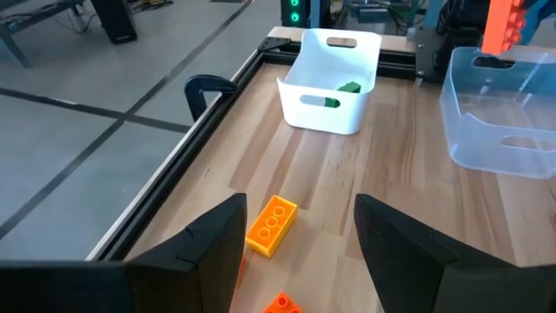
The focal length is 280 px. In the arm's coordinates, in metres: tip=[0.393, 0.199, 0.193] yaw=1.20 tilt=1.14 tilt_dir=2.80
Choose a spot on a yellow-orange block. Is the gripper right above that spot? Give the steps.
Yellow-orange block: pixel (270, 225)
Going straight down, the gripper lands: below the image
Gap right in the image ~ -0.037 m
Gap up in the image ~ 0.108 m
Image right, in the arm's axes = (cos(yaw), sin(yaw)) = (cos(1.20), sin(1.20)) = (0.362, 0.932)
Image up, in the arm's axes = (-sin(yaw), cos(yaw)) = (-0.932, 0.362)
Move = gap right * image right + gap up * image up = -0.037 * (0.362, 0.932) + 0.108 * (-0.932, 0.362) = (-0.114, 0.005) m
Target = tip + move = (0.393, 0.199) + (-0.114, 0.005) = (0.279, 0.204) m
Distance to move = sqrt((-0.114)**2 + 0.005**2) = 0.114 m
Lined up (within 0.02 m)? 0.114 >= 0.02, so no
